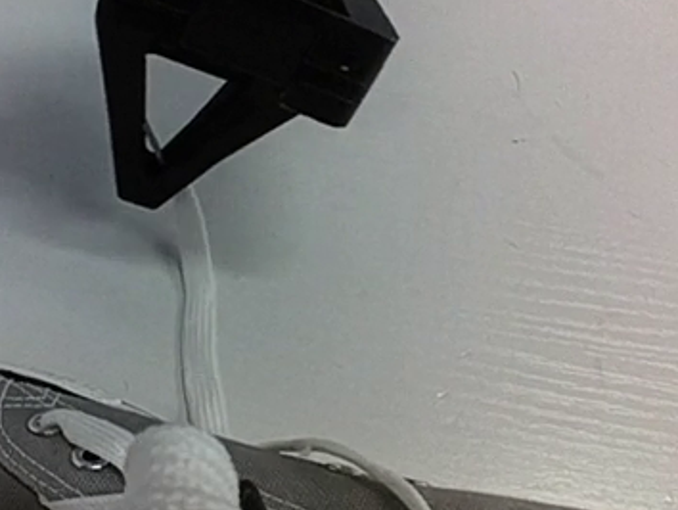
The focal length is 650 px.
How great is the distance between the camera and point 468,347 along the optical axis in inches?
8.26

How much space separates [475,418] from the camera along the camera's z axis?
19.8cm

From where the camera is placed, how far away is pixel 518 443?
0.637ft

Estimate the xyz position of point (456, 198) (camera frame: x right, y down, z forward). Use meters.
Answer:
(0.044, -0.020, 0.239)

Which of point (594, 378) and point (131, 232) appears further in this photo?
point (131, 232)

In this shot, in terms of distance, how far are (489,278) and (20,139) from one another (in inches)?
7.78

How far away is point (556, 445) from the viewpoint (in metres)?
0.194

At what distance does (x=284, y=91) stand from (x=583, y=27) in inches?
7.98

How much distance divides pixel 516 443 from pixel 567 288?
0.058 m

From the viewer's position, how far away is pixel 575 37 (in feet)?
0.932

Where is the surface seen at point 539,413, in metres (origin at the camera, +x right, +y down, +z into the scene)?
(0.064, 0.051, 0.199)

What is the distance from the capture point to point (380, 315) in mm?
215

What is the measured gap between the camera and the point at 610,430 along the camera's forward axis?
0.642 ft

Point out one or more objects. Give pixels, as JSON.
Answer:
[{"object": "lace", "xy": [196, 332]}]

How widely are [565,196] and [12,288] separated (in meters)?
0.209

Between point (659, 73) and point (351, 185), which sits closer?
point (351, 185)

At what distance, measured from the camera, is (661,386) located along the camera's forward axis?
0.203 meters

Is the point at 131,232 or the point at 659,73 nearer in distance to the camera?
the point at 131,232
